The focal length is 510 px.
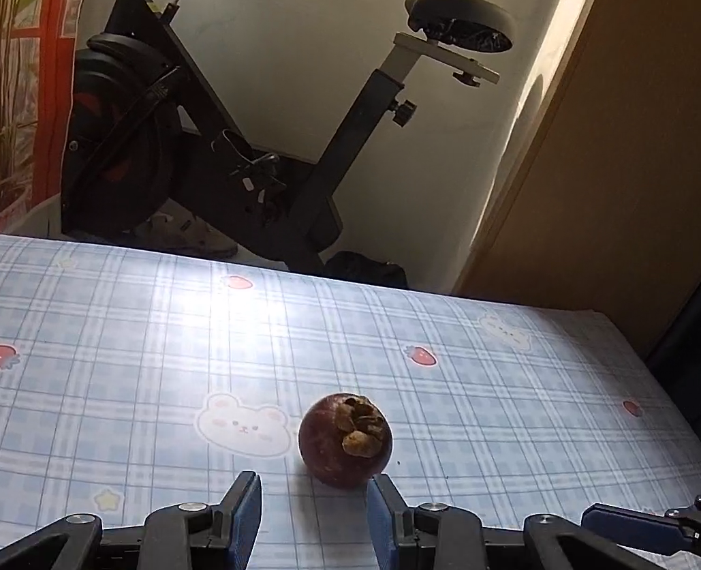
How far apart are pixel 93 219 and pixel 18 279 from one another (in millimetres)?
876

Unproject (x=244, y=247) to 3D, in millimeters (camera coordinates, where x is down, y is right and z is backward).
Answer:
(-90, -244, -1161)

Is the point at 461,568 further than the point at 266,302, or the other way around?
the point at 266,302

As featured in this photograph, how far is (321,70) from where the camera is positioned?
48.58 inches

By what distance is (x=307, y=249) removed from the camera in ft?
3.684

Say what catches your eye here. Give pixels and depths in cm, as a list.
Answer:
- blue checked tablecloth [50,393]: 29.8 cm
- wooden door [629,141]: 56.8 cm
- exercise bike [268,175]: 86.2 cm
- dark purple mangosteen [347,441]: 28.5 cm

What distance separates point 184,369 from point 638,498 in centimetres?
41.6

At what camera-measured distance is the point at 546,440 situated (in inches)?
16.41

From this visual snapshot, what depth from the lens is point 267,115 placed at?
1.309m

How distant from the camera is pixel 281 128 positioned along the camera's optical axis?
4.334 feet

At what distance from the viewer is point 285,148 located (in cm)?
134.9

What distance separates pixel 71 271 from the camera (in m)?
0.408

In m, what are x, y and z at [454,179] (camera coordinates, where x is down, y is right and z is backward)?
(-0.281, 0.274, -1.306)

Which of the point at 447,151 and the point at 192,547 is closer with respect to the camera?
the point at 192,547

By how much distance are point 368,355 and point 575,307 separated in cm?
40.6

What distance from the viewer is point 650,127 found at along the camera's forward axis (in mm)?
551

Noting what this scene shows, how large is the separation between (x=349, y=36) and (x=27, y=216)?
86.4 centimetres

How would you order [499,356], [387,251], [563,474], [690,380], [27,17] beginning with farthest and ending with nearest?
[387,251] → [27,17] → [690,380] → [499,356] → [563,474]
